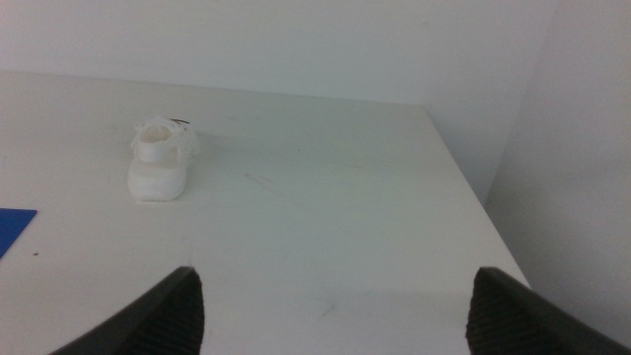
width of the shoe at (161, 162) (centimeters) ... 5.2
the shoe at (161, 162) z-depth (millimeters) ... 411
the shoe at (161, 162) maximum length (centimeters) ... 7.6
